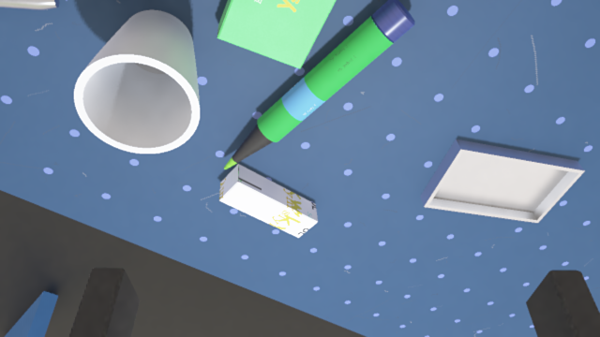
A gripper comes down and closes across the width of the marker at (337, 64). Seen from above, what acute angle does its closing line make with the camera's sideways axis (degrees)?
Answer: About 49°.
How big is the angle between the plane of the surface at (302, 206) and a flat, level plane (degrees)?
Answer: About 90°.
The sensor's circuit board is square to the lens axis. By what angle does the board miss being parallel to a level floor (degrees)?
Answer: About 43°.
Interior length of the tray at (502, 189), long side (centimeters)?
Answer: About 9.4cm.
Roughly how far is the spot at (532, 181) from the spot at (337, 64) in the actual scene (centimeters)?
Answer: About 19.1cm.
